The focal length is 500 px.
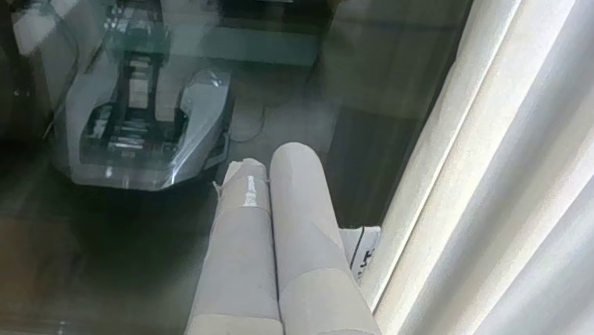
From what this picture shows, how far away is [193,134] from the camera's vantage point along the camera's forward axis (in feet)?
2.448

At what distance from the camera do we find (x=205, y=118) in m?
0.729

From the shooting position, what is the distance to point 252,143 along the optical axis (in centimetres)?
75.8

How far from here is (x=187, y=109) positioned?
28.27 inches
